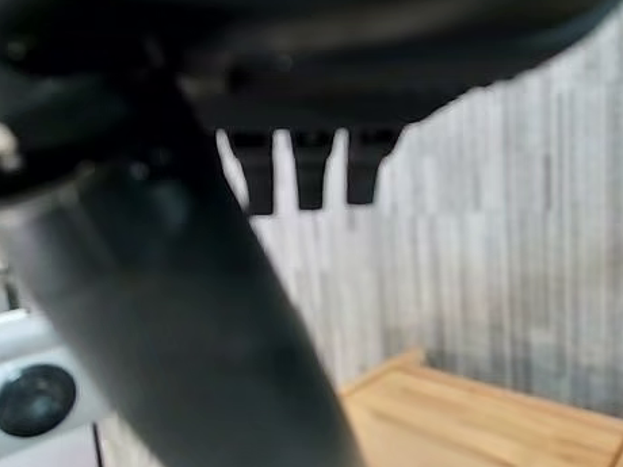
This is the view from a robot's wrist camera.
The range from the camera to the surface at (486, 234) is 0.765 meters.
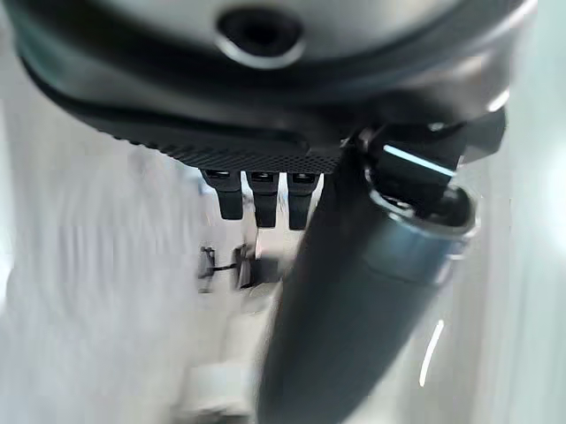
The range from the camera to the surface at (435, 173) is 0.060 meters.
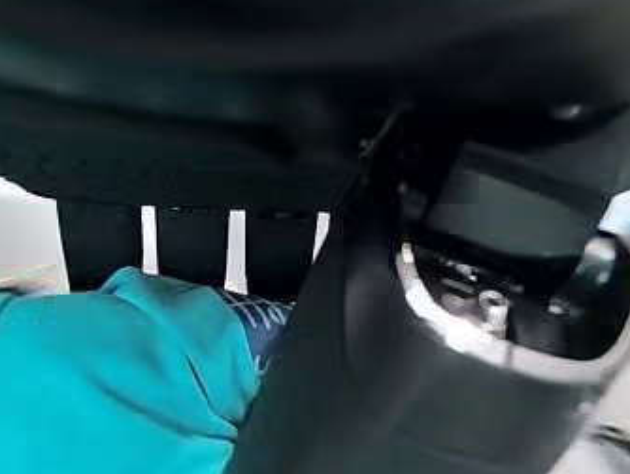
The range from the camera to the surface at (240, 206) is 0.091 meters.
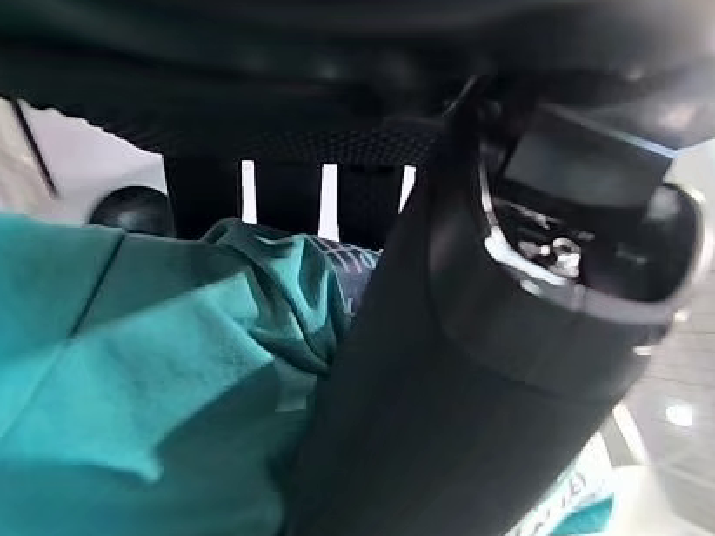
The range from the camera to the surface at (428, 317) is 0.061 meters.
